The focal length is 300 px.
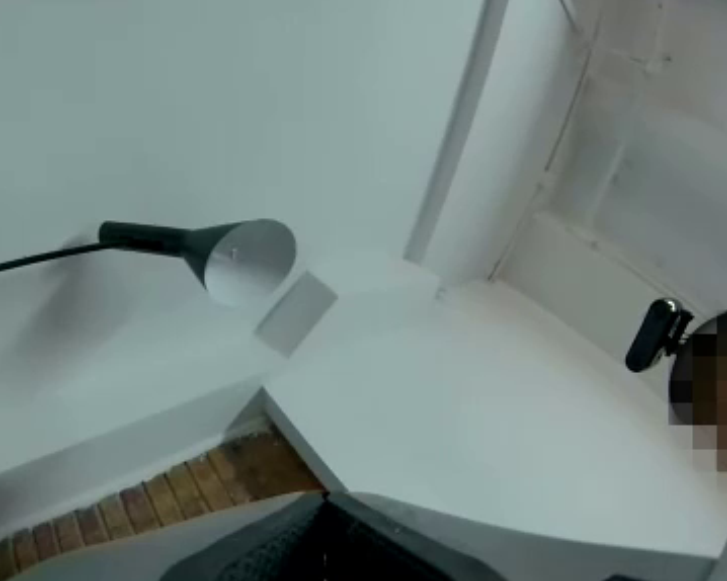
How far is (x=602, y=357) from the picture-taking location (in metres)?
1.36

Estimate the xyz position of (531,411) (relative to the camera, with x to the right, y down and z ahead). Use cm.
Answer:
(53.8, 36.0, 86.3)

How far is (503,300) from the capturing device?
1.54 m

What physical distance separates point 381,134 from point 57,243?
729 millimetres

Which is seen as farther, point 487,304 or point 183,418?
point 487,304

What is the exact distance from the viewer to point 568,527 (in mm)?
538

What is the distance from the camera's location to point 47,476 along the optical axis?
1.043 ft

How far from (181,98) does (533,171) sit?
151.8cm

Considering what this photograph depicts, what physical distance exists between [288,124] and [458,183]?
632 millimetres

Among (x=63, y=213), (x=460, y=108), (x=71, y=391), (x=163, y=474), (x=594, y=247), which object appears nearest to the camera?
(x=63, y=213)

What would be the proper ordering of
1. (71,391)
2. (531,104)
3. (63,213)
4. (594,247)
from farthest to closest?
(594,247), (531,104), (71,391), (63,213)

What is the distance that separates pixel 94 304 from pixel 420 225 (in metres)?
0.96

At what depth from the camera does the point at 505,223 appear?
150.1 cm

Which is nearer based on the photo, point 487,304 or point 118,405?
point 118,405

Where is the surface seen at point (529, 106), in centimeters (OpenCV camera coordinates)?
(66.1, -74.0, 110.0)

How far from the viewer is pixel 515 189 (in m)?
1.39

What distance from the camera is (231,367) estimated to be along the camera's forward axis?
633 mm

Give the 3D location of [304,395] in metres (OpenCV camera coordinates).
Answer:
(-0.137, 0.248, 0.680)

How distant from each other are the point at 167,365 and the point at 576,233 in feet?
6.18

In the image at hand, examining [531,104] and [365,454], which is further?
[531,104]

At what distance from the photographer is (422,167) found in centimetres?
93.1

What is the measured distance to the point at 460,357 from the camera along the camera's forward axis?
99.9cm

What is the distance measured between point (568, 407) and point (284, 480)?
3.151 ft
